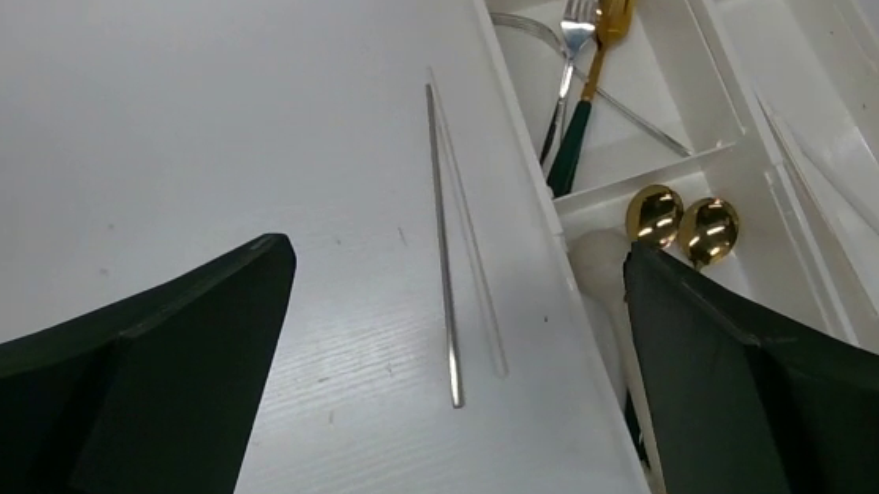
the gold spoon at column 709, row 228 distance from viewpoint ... 40.6 centimetres
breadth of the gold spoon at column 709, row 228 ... 4.1 centimetres
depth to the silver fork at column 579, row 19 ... 45.5 centimetres
